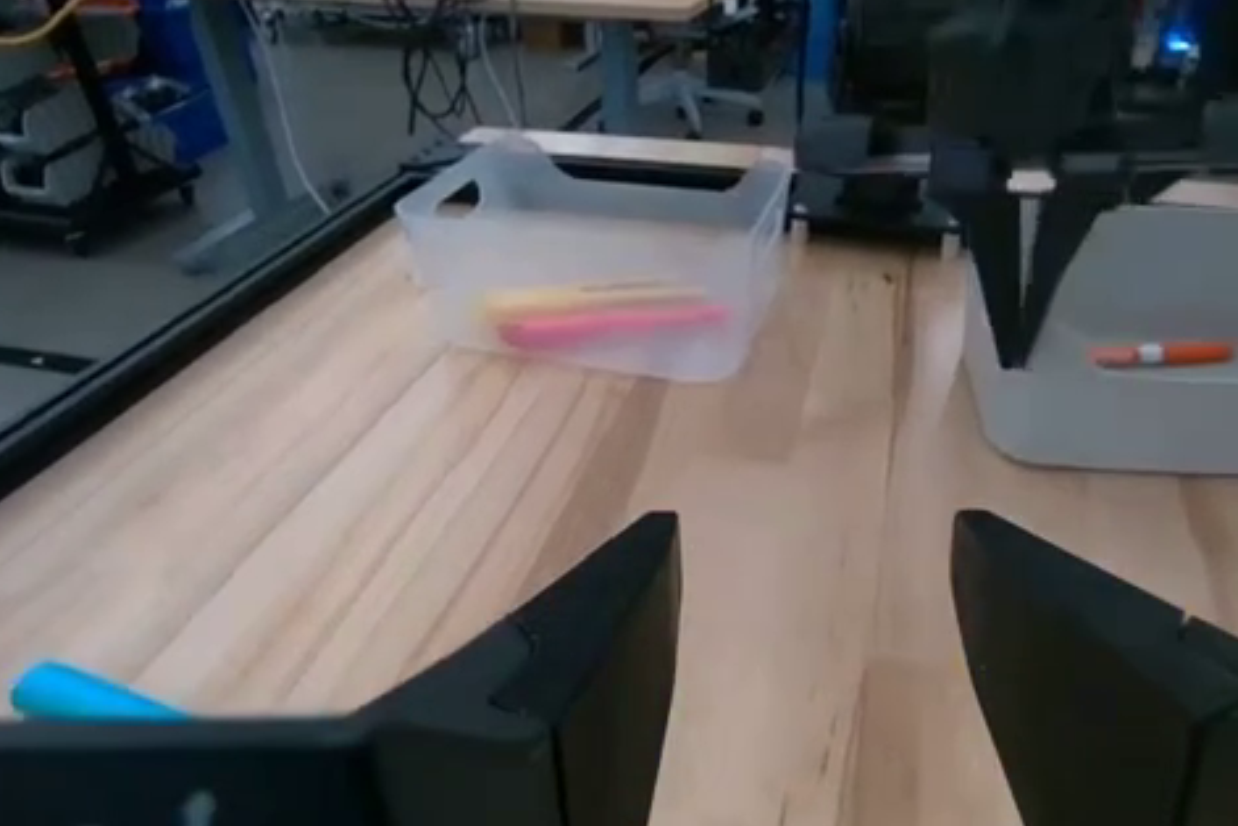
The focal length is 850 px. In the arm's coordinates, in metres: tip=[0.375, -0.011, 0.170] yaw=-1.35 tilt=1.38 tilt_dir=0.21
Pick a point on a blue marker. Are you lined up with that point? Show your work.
Blue marker: at (59, 690)
Spot straight below the gripper: below the picture
Gap right in the picture ≈ -0.230 m
Gap up in the picture ≈ 0.103 m
Picture right, in the arm's axes = (cos(yaw), sin(yaw)) = (cos(-1.35), sin(-1.35)) = (0.219, -0.976)
Picture up, in the arm's axes = (-sin(yaw), cos(yaw)) = (0.976, 0.219)
Move = gap right * picture right + gap up * picture up = -0.230 * (0.219, -0.976) + 0.103 * (0.976, 0.219) = (0.050, 0.247) m
New position = tip + move = (0.375, -0.011) + (0.050, 0.247) = (0.425, 0.236) m
Length of the move = sqrt(0.050^2 + 0.247^2) = 0.252 m
Lined up (within 0.02 m)? 0.252 >= 0.02, so no
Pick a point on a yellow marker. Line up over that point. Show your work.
Yellow marker: at (561, 298)
Spot straight below the gripper: below the picture
Gap right in the picture ≈ -0.109 m
Gap up in the picture ≈ 0.345 m
Picture right, in the arm's axes = (cos(yaw), sin(yaw)) = (cos(-1.35), sin(-1.35)) = (0.219, -0.976)
Picture up, in the arm's axes = (-sin(yaw), cos(yaw)) = (0.976, 0.219)
Move = gap right * picture right + gap up * picture up = -0.109 * (0.219, -0.976) + 0.345 * (0.976, 0.219) = (0.313, 0.182) m
New position = tip + move = (0.375, -0.011) + (0.313, 0.182) = (0.688, 0.171) m
Length of the move = sqrt(0.313^2 + 0.182^2) = 0.362 m
Already lined up (within 0.02 m)? 0.362 >= 0.02, so no
